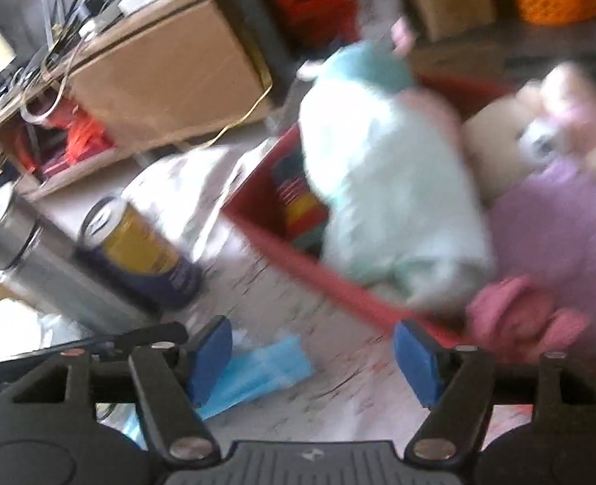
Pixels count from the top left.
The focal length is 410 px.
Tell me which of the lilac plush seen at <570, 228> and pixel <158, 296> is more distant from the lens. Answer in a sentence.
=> Pixel <158, 296> is further away.
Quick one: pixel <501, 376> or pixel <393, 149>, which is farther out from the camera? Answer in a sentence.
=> The farther one is pixel <393, 149>.
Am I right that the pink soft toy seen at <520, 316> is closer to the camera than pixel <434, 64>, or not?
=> Yes
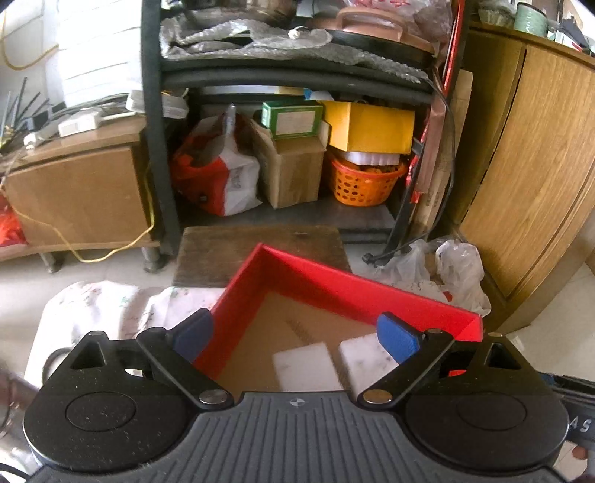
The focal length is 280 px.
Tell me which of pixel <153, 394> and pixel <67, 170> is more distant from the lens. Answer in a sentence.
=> Pixel <67, 170> is further away.
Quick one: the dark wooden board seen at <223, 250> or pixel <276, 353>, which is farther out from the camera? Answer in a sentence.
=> The farther one is the dark wooden board seen at <223, 250>.
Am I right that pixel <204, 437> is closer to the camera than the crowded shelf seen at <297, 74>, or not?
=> Yes
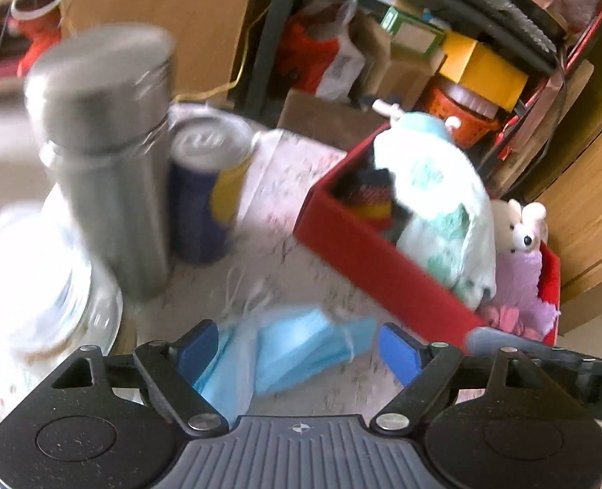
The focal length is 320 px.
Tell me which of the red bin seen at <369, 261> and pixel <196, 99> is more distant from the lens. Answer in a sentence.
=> Pixel <196, 99> is further away.
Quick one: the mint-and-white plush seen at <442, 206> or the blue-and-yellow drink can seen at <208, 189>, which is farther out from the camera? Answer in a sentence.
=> The farther one is the mint-and-white plush.
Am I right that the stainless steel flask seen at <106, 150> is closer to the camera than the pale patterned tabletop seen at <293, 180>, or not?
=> Yes
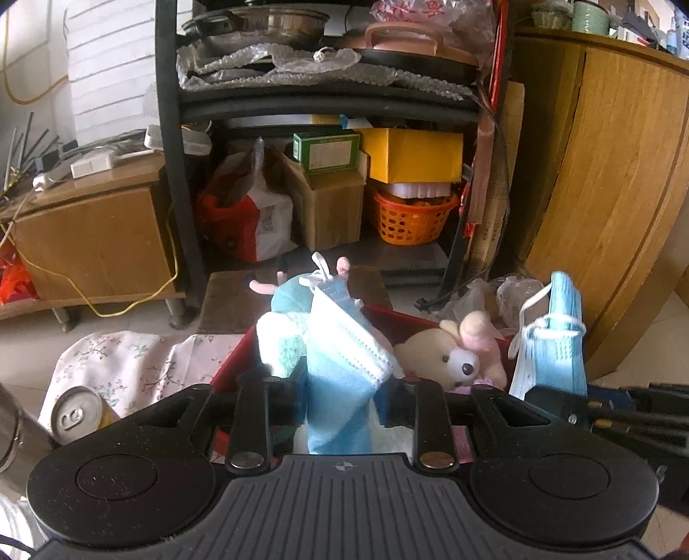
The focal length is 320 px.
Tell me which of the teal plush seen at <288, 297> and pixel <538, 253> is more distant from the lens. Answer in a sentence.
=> Pixel <538, 253> is further away.
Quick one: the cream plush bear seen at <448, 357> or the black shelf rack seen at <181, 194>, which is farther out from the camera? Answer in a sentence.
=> The farther one is the black shelf rack.
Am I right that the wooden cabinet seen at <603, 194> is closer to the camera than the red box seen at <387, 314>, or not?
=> No
